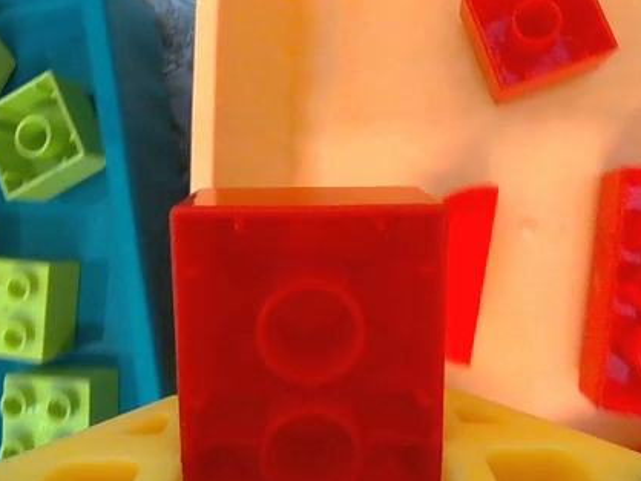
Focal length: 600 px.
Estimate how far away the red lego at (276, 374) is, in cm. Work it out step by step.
Actual size ≈ 2.8 cm
Edge pixels: (178, 374), (442, 374)
Size in the image = 442 - 178 = 264 px
Depth = focal length · actual size / size in the image = 600 · 2.8 / 264 = 6.4 cm
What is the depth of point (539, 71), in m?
0.164
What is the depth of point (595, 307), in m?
0.166
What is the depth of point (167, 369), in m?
0.143
